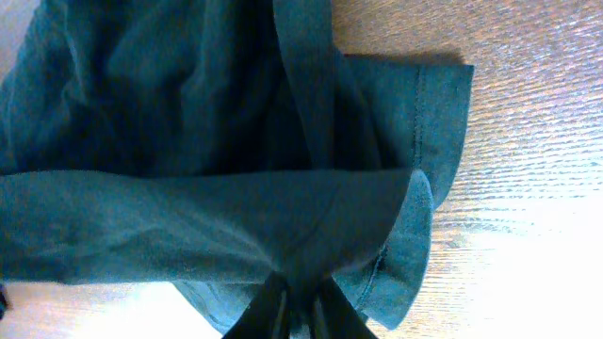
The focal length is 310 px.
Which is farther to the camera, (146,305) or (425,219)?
(146,305)

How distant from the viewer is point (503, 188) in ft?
0.502

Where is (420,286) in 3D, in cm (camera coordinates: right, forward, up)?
(7.2, 18.0, -7.0)

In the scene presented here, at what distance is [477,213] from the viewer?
0.161 meters

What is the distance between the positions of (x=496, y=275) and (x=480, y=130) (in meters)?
0.079

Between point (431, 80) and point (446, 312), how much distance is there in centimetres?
13.4

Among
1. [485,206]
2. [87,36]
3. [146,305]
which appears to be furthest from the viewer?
[146,305]

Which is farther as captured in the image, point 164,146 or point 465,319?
point 164,146

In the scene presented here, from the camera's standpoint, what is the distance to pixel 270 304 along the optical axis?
67 millimetres

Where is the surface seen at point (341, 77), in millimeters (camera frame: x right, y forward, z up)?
(23, 166, 49)

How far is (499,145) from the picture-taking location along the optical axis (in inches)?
5.89

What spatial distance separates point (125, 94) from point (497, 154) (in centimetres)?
25.5

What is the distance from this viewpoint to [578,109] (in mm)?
134

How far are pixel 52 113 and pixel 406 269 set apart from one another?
308 millimetres

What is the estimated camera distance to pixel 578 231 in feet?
0.470

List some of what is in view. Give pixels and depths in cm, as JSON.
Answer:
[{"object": "T-shirt", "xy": [189, 141], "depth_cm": 21.9}]

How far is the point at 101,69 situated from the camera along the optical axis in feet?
0.779

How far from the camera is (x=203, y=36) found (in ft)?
0.642
